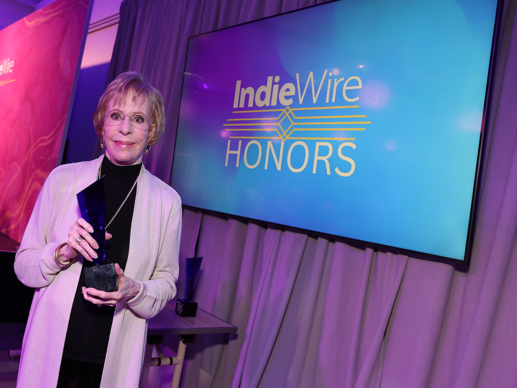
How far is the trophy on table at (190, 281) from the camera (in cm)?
239.5
